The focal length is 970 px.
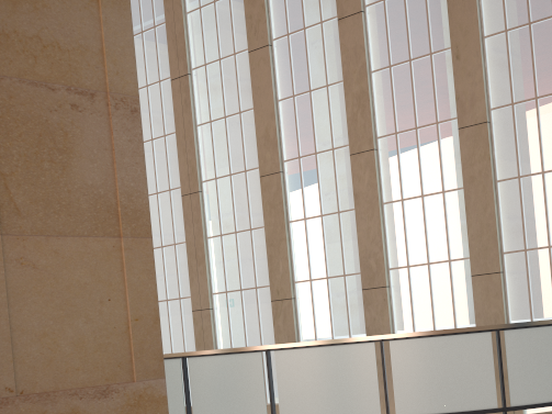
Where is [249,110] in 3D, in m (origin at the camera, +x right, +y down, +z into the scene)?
(-0.73, -2.69, 28.27)

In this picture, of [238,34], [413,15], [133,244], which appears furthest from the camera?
[238,34]

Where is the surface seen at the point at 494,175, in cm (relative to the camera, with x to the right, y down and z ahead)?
(509, -74, 2272)

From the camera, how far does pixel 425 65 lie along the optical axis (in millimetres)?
24255

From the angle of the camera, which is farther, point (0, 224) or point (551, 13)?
point (551, 13)

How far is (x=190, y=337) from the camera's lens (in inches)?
1171

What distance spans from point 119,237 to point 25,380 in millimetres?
2539

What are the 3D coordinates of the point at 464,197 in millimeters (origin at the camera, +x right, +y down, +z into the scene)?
(4482, -236, 23115)

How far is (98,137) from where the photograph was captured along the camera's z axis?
1409 centimetres

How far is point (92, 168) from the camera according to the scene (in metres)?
13.9

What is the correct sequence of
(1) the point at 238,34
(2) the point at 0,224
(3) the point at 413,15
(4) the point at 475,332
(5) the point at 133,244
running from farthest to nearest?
(1) the point at 238,34 > (3) the point at 413,15 > (4) the point at 475,332 > (5) the point at 133,244 > (2) the point at 0,224

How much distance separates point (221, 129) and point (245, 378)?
1133 cm

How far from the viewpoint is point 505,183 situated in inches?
888

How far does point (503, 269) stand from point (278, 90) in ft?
28.4

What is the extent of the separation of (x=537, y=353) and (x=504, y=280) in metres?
4.61

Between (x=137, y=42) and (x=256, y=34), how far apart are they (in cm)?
534

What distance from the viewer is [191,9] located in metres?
30.1

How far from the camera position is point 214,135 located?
96.1 feet

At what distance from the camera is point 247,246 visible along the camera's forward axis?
28.2 meters

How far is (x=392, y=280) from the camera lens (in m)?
24.6

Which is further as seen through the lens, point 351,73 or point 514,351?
point 351,73

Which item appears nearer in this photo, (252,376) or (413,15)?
(252,376)

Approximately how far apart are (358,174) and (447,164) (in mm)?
2623
